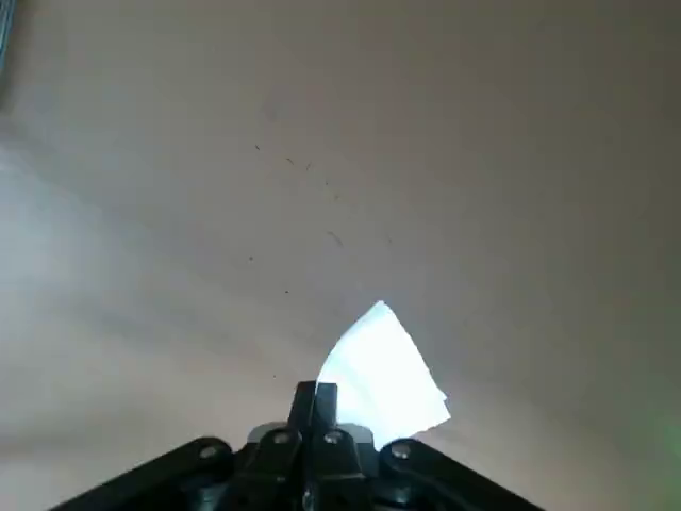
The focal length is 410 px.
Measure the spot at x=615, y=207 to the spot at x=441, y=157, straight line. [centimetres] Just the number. 19.8
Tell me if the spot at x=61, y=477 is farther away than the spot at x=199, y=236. Yes
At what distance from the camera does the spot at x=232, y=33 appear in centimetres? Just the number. 39.3
